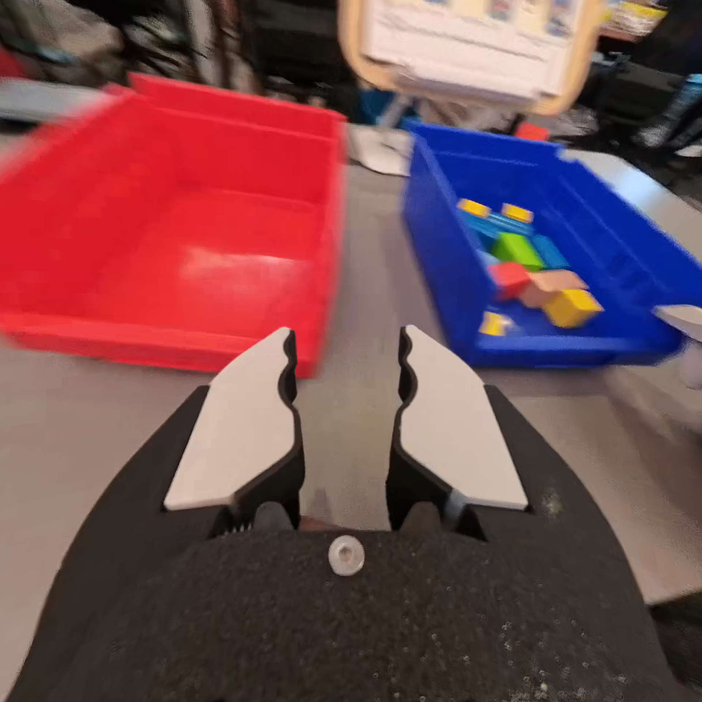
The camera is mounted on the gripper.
When the blue plastic bin at pixel (x=437, y=243) and the white sheet at pixel (x=467, y=41) are compared by camera distance, the farther is the white sheet.
The camera is separated from the spot at pixel (x=454, y=76) by 37.4cm.
The image puts the large red plastic bin at pixel (x=159, y=330) at a depth of 19.4cm.
